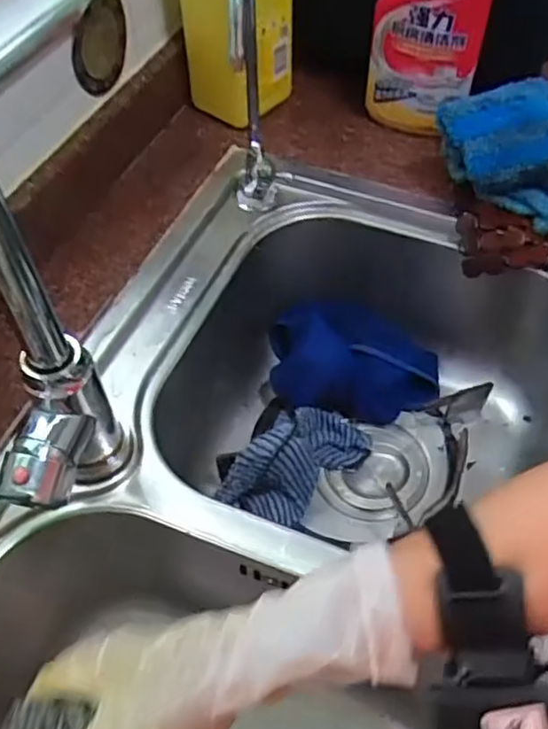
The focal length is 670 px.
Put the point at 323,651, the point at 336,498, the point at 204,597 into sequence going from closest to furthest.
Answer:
the point at 323,651, the point at 204,597, the point at 336,498

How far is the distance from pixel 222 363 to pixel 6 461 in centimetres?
28.6

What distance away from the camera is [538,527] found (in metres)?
0.266

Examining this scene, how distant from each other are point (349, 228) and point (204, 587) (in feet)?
1.116

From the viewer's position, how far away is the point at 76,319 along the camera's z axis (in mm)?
522

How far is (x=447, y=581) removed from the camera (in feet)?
0.899

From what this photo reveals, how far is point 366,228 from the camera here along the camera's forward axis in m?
0.610

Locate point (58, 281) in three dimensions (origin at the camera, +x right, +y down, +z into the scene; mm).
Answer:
(-169, -64, 534)

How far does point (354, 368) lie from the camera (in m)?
0.641

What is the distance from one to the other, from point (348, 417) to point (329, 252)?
0.528 feet

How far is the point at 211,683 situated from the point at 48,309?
0.654ft

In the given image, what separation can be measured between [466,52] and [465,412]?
0.321 metres

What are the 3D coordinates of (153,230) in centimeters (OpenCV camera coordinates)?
(-10.1, -11.3, 58.1)

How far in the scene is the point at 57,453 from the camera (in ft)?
1.264

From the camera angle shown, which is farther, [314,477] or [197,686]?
[314,477]

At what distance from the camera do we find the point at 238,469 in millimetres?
569

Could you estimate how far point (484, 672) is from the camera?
0.280 m

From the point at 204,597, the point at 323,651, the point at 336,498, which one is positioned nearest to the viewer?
the point at 323,651

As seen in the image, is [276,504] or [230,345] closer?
[276,504]

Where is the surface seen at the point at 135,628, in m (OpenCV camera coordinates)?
(-0.110, 0.212, 0.527)

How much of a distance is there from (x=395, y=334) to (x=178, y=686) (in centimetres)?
44.3

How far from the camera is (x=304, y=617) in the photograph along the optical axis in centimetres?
28.5
